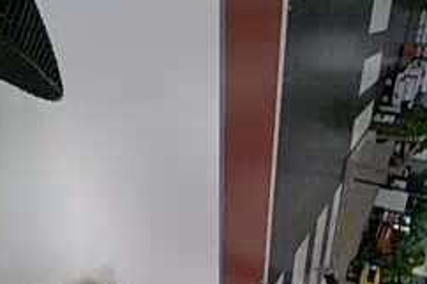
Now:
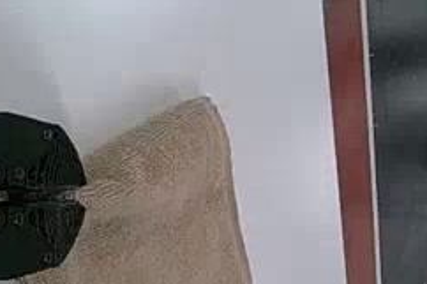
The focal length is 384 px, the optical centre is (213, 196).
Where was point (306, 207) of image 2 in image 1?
[180, 157]
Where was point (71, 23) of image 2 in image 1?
out of view
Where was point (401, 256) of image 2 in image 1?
[291, 208]
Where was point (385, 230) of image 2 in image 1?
[280, 182]
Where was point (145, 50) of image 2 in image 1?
out of view
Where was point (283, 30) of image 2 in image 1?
out of view
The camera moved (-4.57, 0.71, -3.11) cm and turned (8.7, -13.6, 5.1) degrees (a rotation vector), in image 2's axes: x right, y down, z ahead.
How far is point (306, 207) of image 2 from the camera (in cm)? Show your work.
Match in image 1: (180, 157)
Lens distortion: small
Corrected for the turn = (180, 157) rotated by (-8.7, 13.6, -5.1) degrees = (271, 215)
Shift in x = 271 - 306 = -35 px
Pixels from centre = 271 - 213 = 58 px
Depth = (focal length * move right - pixels from centre * move ahead) / shift = (384 * (-4.57) - 58 * (-3.11)) / (-35) = (-1754.88 - (-180.38)) / (-35) = -1574.5 / (-35) = 45.0 cm
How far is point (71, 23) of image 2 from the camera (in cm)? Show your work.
Match in image 1: out of view, so can't triangulate
Depth ≈ 23.0 cm
